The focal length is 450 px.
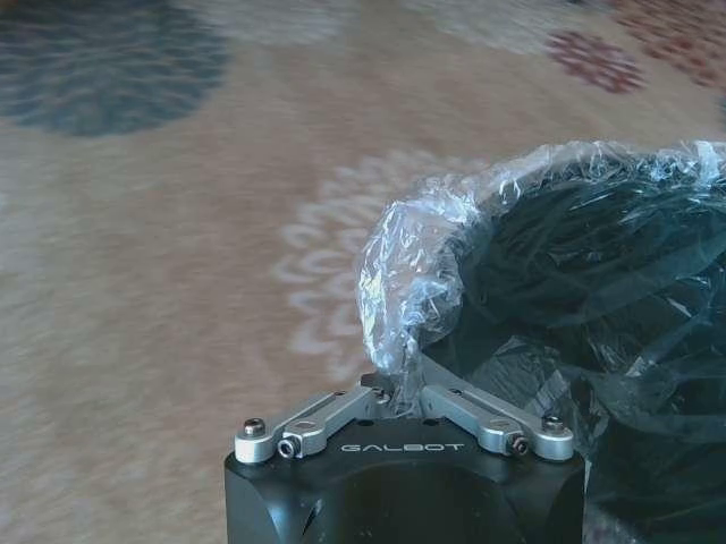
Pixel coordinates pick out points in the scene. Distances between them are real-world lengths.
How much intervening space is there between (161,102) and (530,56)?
712 mm

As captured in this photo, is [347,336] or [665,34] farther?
[665,34]

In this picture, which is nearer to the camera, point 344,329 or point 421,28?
point 344,329

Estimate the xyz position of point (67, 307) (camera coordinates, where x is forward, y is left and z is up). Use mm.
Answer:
(475, 319, -31)

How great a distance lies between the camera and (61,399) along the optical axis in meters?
0.428

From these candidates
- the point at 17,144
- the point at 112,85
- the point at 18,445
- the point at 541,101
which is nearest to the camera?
the point at 18,445

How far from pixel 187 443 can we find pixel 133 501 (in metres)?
0.063

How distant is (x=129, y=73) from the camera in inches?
26.76

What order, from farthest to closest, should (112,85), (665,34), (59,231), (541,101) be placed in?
(665,34)
(541,101)
(112,85)
(59,231)

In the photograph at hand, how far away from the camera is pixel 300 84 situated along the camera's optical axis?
733mm

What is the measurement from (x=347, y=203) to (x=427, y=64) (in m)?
0.387

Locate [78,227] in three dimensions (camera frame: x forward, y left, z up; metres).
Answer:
(0.528, 0.341, 0.061)

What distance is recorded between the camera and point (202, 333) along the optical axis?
1.596 feet

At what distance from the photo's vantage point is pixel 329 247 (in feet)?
1.884

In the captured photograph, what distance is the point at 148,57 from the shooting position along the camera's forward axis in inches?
27.76

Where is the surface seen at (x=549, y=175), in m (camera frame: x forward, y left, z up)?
(0.187, -0.077, 0.043)

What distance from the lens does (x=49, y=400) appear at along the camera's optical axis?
1.396 ft

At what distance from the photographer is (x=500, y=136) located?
0.752 metres

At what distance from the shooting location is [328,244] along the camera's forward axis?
577 millimetres

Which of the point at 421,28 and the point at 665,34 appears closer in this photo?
the point at 421,28

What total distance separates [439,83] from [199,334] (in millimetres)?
608

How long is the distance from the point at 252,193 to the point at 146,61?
0.315 metres

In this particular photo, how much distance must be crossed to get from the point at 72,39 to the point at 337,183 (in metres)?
0.490
